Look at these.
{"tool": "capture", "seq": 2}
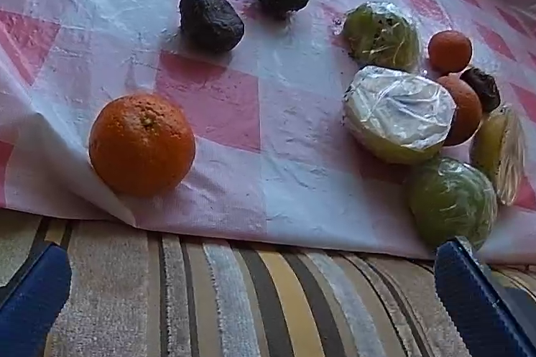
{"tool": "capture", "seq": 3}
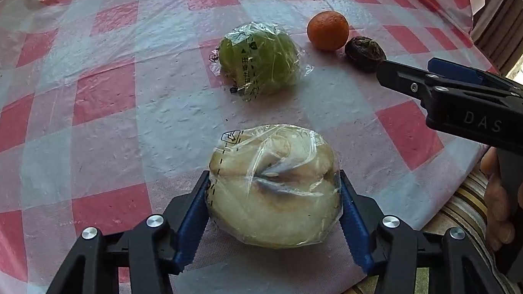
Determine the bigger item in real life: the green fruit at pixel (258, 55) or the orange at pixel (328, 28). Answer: the green fruit
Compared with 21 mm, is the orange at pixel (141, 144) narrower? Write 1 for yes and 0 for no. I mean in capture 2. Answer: 0
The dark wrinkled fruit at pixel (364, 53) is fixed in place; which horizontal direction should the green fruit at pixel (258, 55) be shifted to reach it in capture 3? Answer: right
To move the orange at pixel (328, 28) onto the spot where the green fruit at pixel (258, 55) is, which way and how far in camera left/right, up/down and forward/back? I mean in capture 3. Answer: left by 57 mm, down by 37 mm, back by 41 mm
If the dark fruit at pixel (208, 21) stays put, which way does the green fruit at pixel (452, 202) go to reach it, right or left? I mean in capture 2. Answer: left
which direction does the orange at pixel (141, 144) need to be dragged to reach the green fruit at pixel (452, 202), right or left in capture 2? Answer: right
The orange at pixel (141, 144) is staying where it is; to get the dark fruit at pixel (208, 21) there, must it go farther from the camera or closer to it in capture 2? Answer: closer
